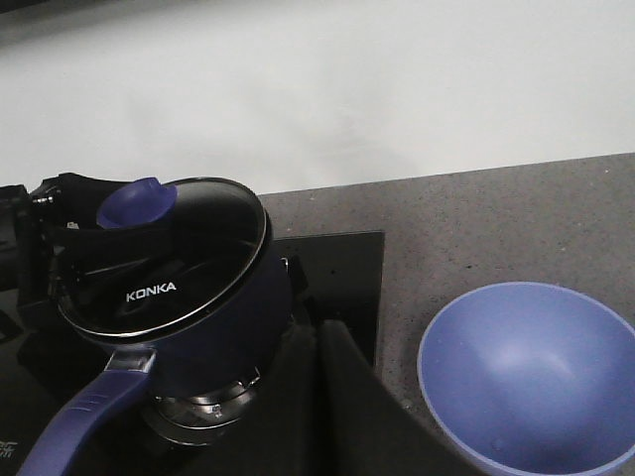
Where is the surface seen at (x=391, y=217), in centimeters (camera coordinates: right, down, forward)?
(8.5, -1.2, 58.7)

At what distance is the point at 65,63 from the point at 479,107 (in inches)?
19.35

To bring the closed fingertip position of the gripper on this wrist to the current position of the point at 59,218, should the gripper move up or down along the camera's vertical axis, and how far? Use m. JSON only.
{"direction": "up", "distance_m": 0.039}

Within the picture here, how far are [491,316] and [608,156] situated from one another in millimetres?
304

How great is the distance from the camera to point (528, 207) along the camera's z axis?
542 millimetres

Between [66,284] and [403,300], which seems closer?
[66,284]

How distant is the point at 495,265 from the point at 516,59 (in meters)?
0.229

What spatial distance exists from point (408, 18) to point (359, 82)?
86mm

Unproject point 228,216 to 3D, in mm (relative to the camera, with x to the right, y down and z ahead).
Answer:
(-78, -9, 406)

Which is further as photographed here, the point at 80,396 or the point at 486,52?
the point at 486,52

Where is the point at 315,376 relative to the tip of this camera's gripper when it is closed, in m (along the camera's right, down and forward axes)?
(-0.002, -0.005, -0.028)

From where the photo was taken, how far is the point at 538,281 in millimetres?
467

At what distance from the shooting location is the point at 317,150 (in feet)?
2.071

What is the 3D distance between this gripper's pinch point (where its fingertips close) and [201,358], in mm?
258

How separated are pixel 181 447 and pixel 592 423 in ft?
1.067

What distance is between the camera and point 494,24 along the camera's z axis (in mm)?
513

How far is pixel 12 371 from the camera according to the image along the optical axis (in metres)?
0.549

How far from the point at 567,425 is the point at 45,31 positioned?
64.5cm

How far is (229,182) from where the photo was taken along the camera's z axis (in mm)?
445

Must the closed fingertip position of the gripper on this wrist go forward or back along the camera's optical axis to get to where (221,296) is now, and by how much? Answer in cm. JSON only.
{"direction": "forward", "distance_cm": 22.0}

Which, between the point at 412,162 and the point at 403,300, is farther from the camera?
the point at 412,162

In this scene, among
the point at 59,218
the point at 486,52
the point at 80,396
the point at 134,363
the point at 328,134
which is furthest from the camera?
the point at 328,134

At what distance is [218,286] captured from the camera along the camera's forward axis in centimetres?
34.3

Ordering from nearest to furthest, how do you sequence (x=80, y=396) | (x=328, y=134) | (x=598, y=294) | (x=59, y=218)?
(x=80, y=396)
(x=59, y=218)
(x=598, y=294)
(x=328, y=134)

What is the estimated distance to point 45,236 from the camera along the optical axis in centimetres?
33.4

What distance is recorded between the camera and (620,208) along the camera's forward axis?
50.8 cm

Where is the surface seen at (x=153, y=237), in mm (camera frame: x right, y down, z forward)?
(-123, 7, 357)
